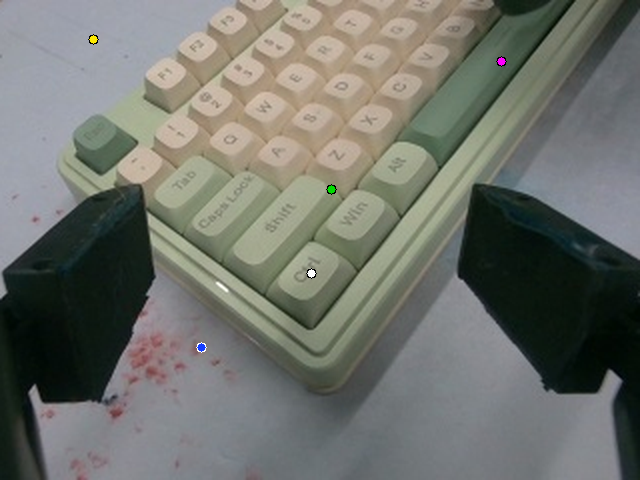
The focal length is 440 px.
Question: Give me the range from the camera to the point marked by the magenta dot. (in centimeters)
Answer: ~16.2 centimetres

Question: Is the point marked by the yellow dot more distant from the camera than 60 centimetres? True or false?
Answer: False

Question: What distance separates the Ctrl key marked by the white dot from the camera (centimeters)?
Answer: ~12.6 centimetres

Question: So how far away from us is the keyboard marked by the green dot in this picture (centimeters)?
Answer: ~14.2 centimetres

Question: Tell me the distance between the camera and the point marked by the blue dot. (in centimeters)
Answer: ~14.9 centimetres

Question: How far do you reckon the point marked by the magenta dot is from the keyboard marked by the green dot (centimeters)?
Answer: ~8.1 centimetres

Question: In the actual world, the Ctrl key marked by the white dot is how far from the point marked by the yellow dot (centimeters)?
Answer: ~24.8 centimetres

